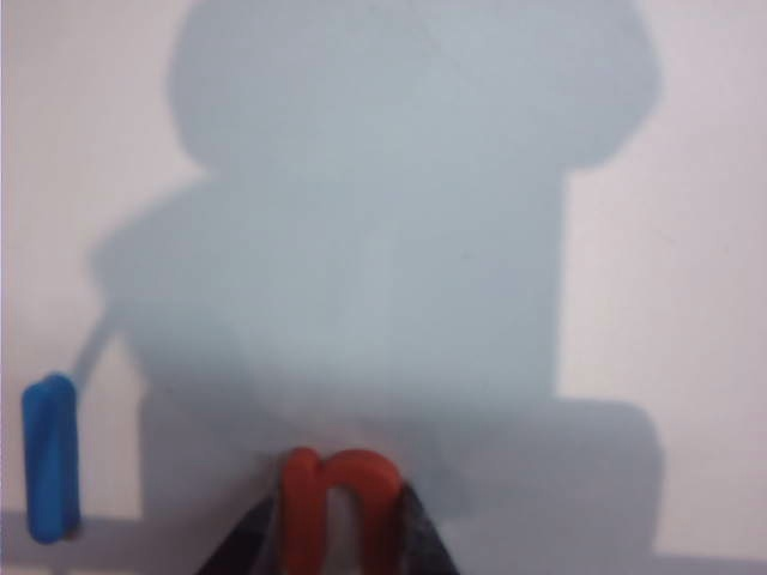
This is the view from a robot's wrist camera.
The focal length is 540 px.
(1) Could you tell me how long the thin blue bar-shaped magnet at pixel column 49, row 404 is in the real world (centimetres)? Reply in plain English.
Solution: Physically, the thin blue bar-shaped magnet at pixel column 49, row 404 is about 3 centimetres in length.
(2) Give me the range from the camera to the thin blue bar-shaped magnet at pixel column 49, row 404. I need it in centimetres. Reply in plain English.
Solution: The thin blue bar-shaped magnet at pixel column 49, row 404 is at a depth of 9 centimetres.
